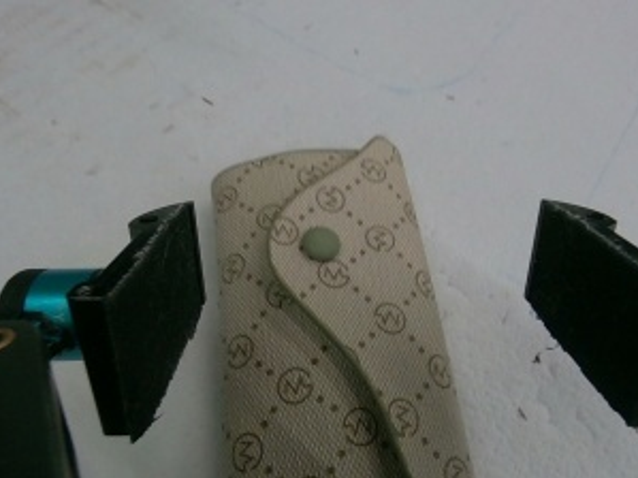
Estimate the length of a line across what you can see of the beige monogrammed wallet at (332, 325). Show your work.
True size ≈ 5.6 cm
Opposite edges: (225, 329), (438, 322)
Size in pixels = √((438 − 225)² + (329 − 322)²) = 213 px
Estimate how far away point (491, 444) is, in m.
0.132
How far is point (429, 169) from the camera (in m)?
0.183
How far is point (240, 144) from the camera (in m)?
0.183
